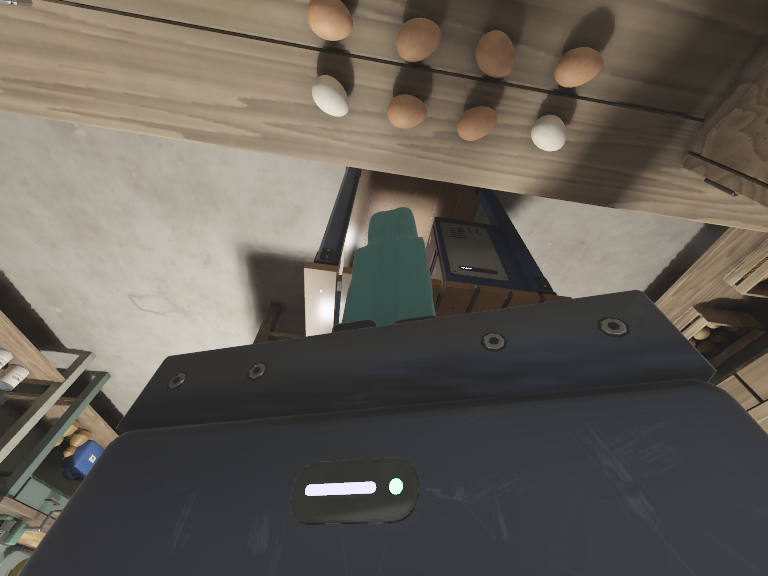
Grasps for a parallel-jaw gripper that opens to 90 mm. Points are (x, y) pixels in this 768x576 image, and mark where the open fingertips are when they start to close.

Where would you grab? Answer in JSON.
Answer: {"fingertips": [[323, 114], [343, 72]]}

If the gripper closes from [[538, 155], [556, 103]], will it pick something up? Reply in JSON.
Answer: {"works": true}

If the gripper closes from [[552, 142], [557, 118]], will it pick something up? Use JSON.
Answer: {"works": false, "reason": "too_narrow"}

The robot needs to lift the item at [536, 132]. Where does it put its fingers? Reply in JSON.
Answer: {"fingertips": [[529, 150], [562, 109]]}

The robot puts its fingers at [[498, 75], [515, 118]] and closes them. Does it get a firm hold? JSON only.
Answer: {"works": false, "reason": "misses"}

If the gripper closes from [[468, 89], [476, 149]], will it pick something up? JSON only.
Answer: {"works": true}

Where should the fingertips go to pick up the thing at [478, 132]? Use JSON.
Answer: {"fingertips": [[472, 143], [477, 96]]}

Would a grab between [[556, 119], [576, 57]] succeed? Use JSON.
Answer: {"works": false, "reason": "finger_hits_object"}

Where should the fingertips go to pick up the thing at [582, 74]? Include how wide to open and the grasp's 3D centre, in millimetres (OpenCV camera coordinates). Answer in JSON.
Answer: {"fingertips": [[564, 93], [581, 36]], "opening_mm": 60, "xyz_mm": [248, -291, 403]}

